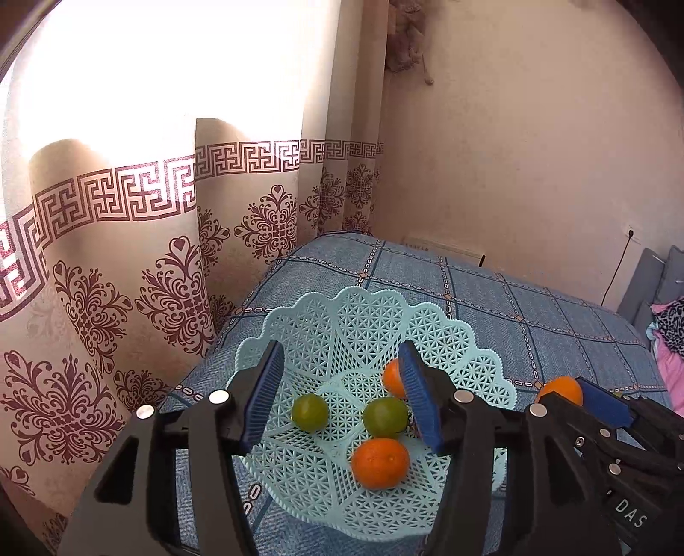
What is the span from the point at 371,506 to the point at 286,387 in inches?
4.58

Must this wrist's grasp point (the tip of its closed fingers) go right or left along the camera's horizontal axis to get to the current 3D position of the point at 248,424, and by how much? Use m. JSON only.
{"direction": "left", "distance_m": 0.027}

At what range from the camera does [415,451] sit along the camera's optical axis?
0.564ft

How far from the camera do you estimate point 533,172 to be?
89.2cm

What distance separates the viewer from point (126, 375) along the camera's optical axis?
0.243 meters

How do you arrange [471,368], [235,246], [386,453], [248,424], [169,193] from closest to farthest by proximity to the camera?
[248,424] < [386,453] < [169,193] < [471,368] < [235,246]

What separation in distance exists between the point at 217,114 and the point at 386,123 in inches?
37.07

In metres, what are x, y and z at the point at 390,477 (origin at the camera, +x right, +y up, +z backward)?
(0.034, -0.127, -0.132)

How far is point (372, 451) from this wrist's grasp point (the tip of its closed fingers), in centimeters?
8.2

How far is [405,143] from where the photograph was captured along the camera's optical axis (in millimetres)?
1034

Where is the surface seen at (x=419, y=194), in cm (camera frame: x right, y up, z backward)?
(37.3, 39.8, -113.2)

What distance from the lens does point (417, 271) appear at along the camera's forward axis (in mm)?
411

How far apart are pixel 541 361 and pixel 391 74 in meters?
1.191

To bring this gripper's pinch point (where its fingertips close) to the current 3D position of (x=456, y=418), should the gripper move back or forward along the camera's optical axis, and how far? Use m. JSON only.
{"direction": "back", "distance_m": 0.065}

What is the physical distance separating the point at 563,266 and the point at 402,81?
1.224 metres

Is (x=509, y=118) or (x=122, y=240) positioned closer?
(x=122, y=240)

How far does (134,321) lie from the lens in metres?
0.230

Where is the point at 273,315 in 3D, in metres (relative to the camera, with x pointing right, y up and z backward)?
(-0.053, -0.029, -0.208)

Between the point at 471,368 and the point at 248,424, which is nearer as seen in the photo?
the point at 248,424

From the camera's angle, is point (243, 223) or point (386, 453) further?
point (243, 223)

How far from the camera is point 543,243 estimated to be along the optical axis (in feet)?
3.345

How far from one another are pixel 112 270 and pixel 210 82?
270 mm

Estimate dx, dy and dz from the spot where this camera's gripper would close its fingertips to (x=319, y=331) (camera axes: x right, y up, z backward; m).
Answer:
(-0.018, -0.013, -0.111)

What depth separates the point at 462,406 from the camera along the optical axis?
0.067 metres

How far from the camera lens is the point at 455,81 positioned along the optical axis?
2.692 ft

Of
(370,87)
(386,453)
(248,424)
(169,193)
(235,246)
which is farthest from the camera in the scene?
(370,87)

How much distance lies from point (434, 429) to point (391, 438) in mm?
123
